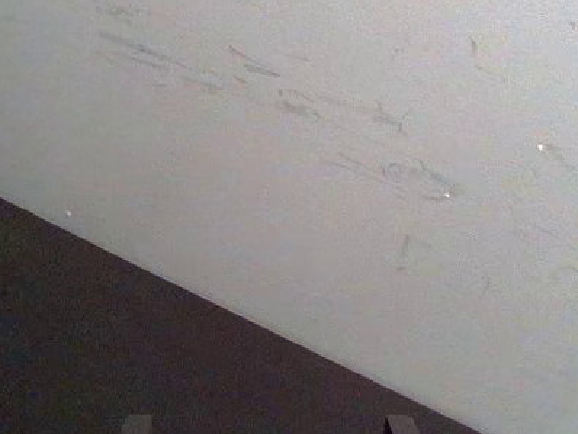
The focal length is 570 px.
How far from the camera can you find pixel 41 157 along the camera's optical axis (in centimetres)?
44.9

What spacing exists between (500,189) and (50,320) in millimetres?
301

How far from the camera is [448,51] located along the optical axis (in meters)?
0.365

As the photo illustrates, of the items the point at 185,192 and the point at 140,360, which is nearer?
the point at 140,360

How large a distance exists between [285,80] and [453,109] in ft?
0.362

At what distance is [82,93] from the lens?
1.399ft

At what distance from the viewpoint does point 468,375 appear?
0.422 metres

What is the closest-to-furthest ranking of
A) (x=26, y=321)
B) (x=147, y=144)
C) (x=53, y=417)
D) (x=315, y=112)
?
1. (x=53, y=417)
2. (x=26, y=321)
3. (x=315, y=112)
4. (x=147, y=144)

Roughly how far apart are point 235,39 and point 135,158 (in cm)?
11.7

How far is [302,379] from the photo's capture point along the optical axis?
1.289 ft

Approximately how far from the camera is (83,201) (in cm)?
45.2

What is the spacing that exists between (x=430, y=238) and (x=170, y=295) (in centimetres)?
19.1

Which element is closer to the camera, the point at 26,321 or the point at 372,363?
the point at 26,321

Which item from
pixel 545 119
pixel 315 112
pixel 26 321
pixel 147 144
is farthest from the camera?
pixel 147 144

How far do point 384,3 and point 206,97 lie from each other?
0.132 m

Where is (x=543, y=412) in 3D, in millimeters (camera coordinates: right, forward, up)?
(183, 417, -142)

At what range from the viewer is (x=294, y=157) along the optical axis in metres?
0.405

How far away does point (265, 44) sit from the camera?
0.388 m

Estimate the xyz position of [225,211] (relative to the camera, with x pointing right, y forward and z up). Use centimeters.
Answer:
(-4.8, 42.7, 0.4)

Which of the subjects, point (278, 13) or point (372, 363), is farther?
point (372, 363)

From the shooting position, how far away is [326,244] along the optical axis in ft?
1.370

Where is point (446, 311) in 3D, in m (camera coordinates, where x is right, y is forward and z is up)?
(0.111, 0.412, -0.067)

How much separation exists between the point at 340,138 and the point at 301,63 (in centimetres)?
5.6
